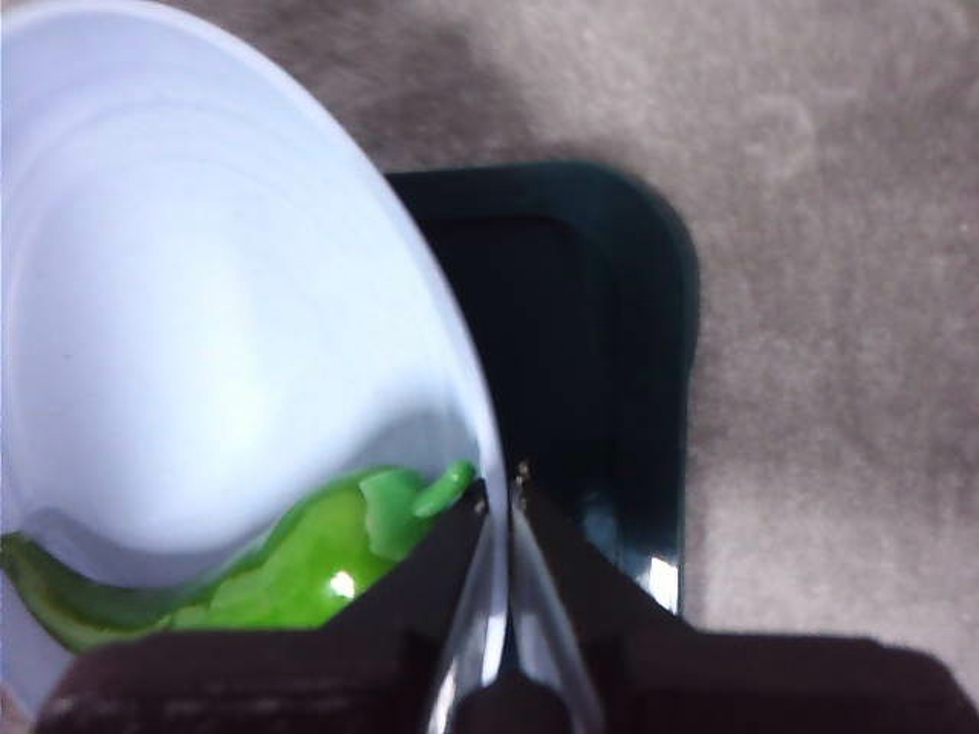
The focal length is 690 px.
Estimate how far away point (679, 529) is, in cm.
13.3
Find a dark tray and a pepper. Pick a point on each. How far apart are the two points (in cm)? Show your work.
Dark tray: pixel (569, 263), depth ≈ 13.6 cm
Pepper: pixel (344, 534), depth ≈ 13.3 cm
Offset across the image ≈ 6.8 cm
Depth offset = 13.6 − 13.3 = 0.3 cm
Total distance = √(offset across the image² + depth offset²) = √(6.8² + 0.3²) = 6.8 cm
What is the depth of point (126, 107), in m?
0.153
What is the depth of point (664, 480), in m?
0.133
